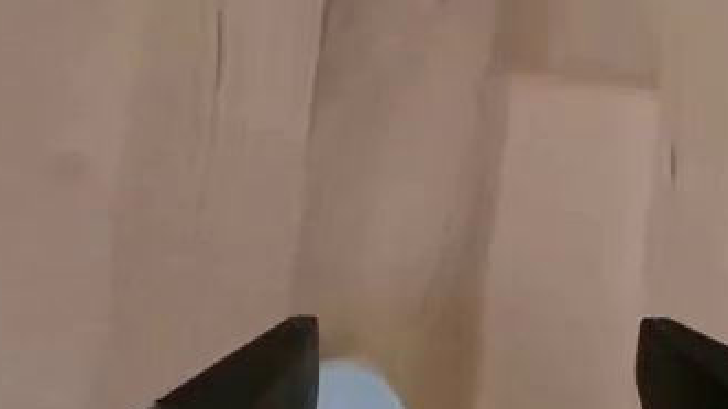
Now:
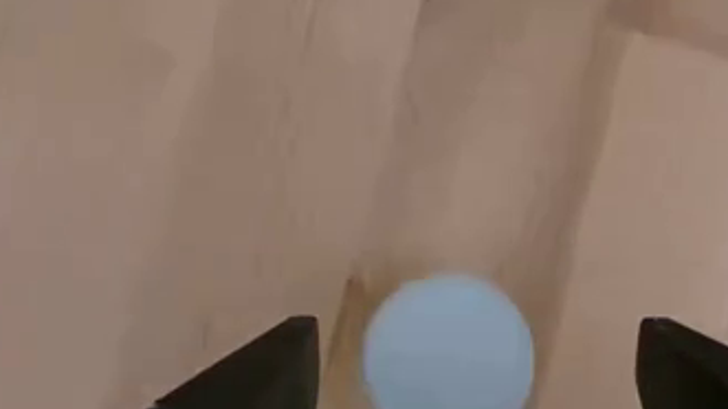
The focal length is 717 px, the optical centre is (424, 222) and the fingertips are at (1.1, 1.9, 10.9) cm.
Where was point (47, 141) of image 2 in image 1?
out of view
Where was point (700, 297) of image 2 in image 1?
[611, 307]
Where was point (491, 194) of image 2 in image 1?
[402, 242]
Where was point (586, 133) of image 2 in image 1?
[483, 173]
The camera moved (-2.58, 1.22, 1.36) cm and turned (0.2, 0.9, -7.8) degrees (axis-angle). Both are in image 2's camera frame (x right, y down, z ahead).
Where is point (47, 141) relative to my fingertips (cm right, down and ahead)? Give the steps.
Match in image 1: out of view, so can't triangulate
Depth by eye ≈ 16.5 cm
Right of the camera = (x - centre x) * depth / focal length = (47 - 424) * 16.5 / 717 = -8.7 cm
Down from the camera = (y - centre y) * depth / focal length = (141 - 222) * 16.5 / 717 = -1.9 cm
Offset = (right, down, depth) - fingertips = (-8.7, -1.9, 16.5) - (1.1, 1.9, 10.9) = (-9.8, -3.8, 5.6) cm
If I closed now, would that point be between the fingertips? no
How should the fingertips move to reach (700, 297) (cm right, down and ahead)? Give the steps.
Match in image 1: (611, 307)
Lens distortion: small
Corrected for the turn = (611, 307) rotated by (-0.2, -0.9, 7.8) degrees = (586, 333)
Parallax in x = 586 - 700 = -114 px
Pixels from centre = 586 - 424 = 162 px
Depth = (focal length * move right - pixels from centre * move ahead) / parallax = (717 * (-2.58) - 162 * 1.36) / (-114) = (-1849.86 - 220.32) / (-114) = -2070.18 / (-114) = 18.2 cm
Right of the camera = (x - centre x) * depth / focal length = (700 - 424) * 18.2 / 717 = 7.0 cm
Down from the camera = (y - centre y) * depth / focal length = (297 - 222) * 18.2 / 717 = 1.9 cm
Offset = (right, down, depth) - fingertips = (7.0, 1.9, 18.2) - (1.1, 1.9, 10.9) = (5.9, 0.0, 7.3) cm
If I closed now, would that point be between the fingertips? no
